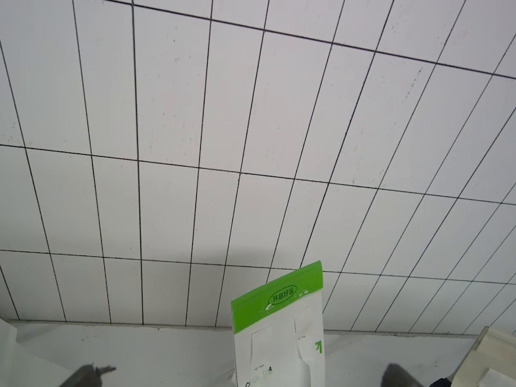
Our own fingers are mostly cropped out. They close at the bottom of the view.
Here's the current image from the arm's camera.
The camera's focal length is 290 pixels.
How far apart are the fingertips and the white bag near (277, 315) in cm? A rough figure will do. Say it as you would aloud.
Twenty centimetres.
